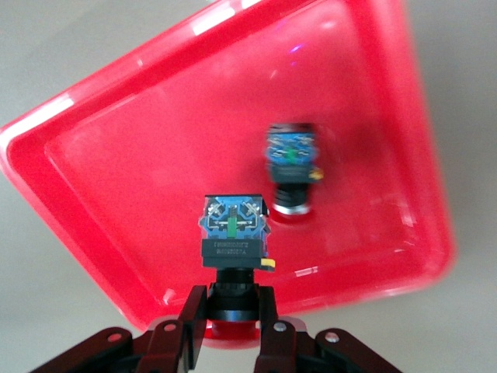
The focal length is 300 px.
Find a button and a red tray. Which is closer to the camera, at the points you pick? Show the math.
Button: pixel (234, 240), depth ≈ 15.3 cm
Red tray: pixel (116, 210), depth ≈ 30.4 cm
Depths: 15.3 < 30.4
Closer: button
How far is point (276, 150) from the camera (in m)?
0.221
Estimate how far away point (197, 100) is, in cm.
23.9
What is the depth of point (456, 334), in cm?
32.8
